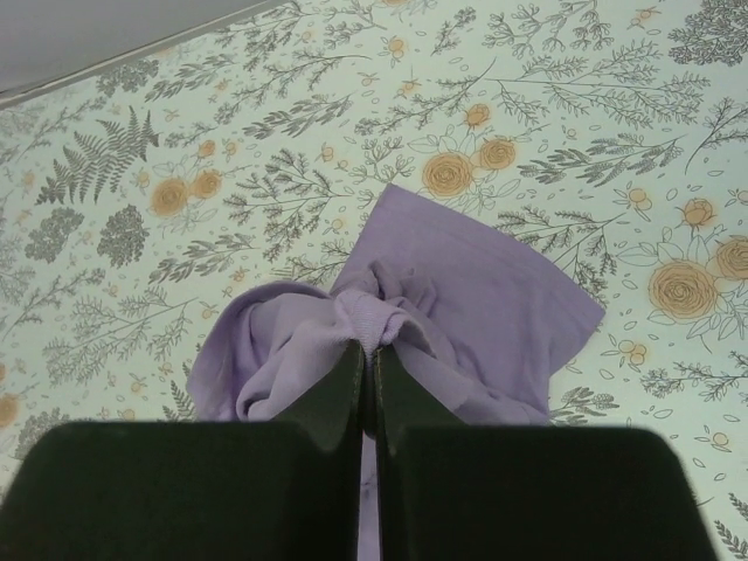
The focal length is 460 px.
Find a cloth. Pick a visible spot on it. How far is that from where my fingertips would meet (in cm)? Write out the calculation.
Where the fingertips would meet: pixel (370, 345), depth ≈ 14.9 cm
Cloth: pixel (482, 318), depth ≈ 32.5 cm
Ahead = object depth − fingertip depth = 32.5 − 14.9 = 17.6 cm
Right of the fingertips ≈ 7.7 cm
Down from the fingertips ≈ 0.4 cm
Distance = √(ahead² + right² + down²) = √(17.6² + 7.7² + 0.4²) = 19.2 cm
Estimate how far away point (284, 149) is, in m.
0.41
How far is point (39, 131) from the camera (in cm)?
51.0
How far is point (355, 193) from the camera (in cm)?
38.0
